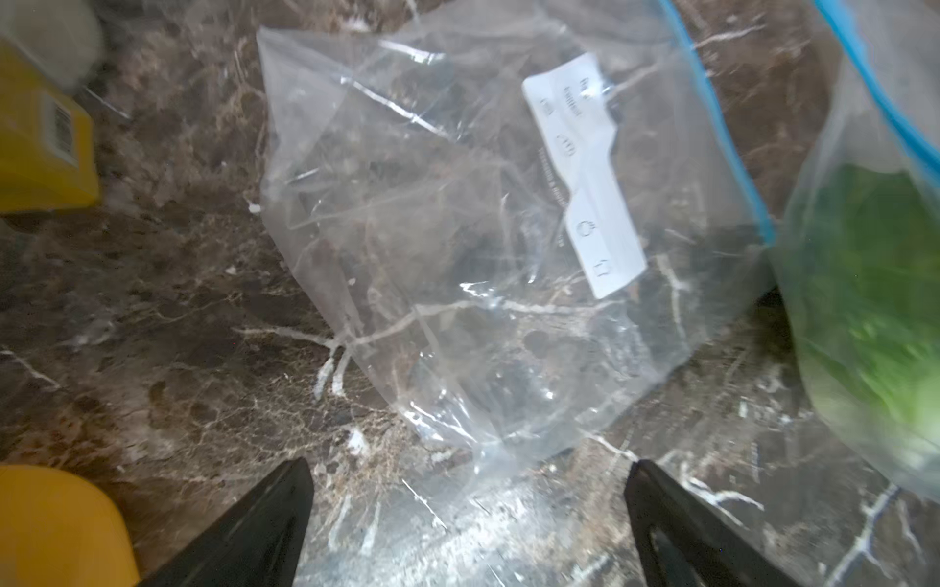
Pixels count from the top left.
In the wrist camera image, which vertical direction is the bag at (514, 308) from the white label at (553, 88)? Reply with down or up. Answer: Down
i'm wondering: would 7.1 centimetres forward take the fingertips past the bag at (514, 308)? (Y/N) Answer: N
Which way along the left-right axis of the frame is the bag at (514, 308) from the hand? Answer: Right
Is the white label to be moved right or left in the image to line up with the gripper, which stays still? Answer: Left
